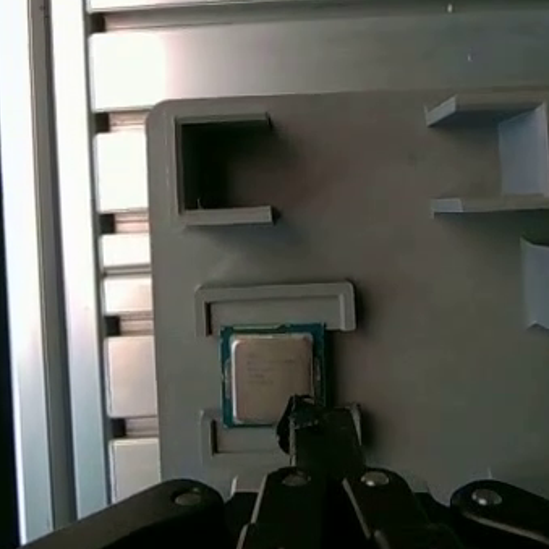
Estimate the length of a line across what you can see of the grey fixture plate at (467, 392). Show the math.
Actual span ≈ 15.5 cm
Edges: (429, 91), (446, 494)
Apparent span = √((446 - 429)² + (494 - 91)²) = 403 px
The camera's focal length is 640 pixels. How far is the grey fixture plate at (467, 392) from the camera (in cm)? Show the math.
Distance from the camera = focal length · actual span / apparent span = 640 · 15.5 / 403 = 24.6 cm
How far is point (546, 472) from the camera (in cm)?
24.3
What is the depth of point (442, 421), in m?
0.244
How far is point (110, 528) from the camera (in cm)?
9.2
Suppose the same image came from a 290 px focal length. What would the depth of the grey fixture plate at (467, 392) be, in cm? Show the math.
Distance from the camera = focal length · actual span / apparent span = 290 · 15.5 / 403 = 11.2 cm
